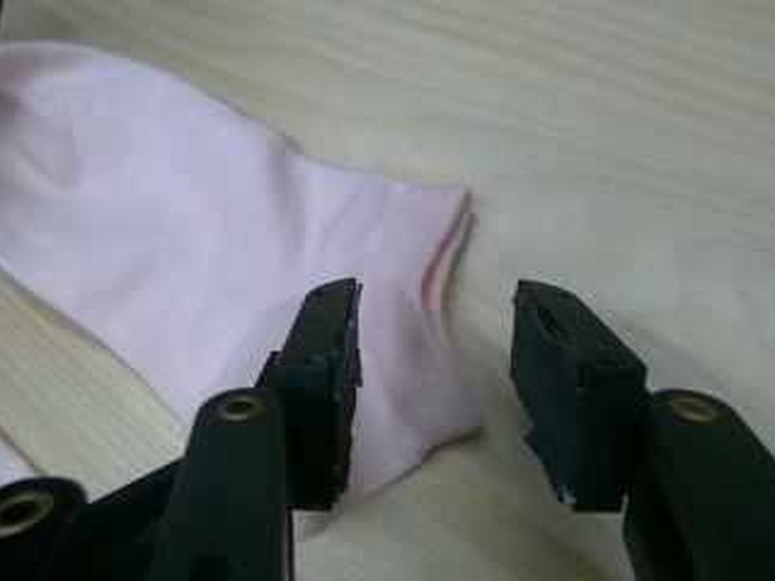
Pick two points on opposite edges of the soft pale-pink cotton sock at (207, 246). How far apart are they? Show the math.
Actual size ≈ 8.1 cm
Edge pixels: (153, 386), (255, 122)
Size in the image = sqrt((255 - 153)^2 + (386 - 122)^2) = 283 px
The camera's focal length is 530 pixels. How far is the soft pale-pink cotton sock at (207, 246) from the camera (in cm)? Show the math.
Depth = focal length * actual size / size in the image = 530 * 8.1 / 283 = 15.2 cm
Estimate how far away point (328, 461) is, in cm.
7.2
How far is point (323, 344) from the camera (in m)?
0.076
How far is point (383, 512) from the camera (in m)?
0.119
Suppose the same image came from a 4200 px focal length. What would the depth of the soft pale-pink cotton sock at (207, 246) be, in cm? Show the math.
Depth = focal length * actual size / size in the image = 4200 * 8.1 / 283 = 120.2 cm
